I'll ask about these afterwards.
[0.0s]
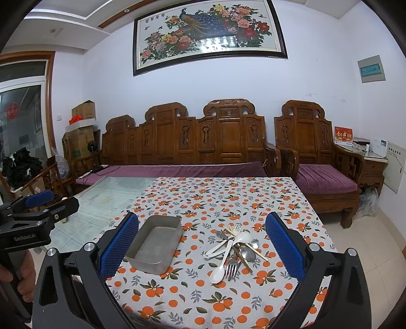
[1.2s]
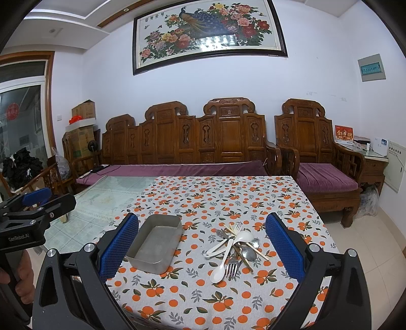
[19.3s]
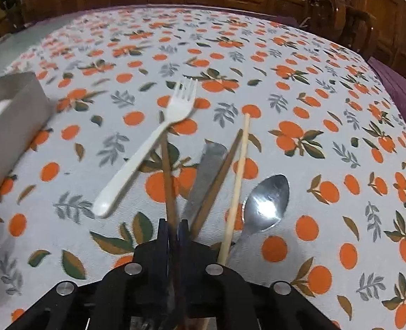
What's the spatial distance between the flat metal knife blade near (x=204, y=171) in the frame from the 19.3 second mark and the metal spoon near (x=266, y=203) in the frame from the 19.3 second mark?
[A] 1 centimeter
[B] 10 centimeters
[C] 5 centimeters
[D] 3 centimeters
C
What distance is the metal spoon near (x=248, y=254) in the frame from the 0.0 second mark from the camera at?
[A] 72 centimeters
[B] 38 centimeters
B
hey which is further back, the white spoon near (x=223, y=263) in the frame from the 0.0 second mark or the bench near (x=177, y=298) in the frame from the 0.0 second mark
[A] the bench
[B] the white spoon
B
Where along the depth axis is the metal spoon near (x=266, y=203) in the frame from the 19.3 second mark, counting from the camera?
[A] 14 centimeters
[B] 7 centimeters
A
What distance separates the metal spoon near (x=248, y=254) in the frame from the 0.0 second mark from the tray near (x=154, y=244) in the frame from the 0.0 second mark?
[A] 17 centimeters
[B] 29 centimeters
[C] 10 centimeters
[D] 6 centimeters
B
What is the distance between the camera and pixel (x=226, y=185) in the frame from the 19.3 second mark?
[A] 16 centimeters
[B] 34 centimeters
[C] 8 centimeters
A
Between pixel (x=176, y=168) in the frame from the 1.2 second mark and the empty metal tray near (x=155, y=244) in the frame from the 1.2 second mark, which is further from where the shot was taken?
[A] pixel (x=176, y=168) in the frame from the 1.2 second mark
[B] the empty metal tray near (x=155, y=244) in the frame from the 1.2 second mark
A
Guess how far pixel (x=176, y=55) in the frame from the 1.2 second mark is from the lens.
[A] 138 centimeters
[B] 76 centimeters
A
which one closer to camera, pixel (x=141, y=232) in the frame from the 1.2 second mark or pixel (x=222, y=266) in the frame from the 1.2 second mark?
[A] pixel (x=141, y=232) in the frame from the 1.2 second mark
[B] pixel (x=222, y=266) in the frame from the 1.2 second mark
B
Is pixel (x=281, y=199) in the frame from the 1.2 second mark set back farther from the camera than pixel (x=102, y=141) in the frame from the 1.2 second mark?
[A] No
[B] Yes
A
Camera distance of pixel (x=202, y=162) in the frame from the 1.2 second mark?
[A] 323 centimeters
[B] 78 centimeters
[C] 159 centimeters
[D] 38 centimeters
C
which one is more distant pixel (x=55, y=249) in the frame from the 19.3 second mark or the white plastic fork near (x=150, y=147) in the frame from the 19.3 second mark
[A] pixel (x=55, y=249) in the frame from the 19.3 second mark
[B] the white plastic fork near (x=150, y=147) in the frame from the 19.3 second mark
B
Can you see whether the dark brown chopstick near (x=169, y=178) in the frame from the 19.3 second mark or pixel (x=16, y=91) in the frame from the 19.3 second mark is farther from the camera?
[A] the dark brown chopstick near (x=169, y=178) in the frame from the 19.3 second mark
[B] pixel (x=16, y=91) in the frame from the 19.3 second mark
B
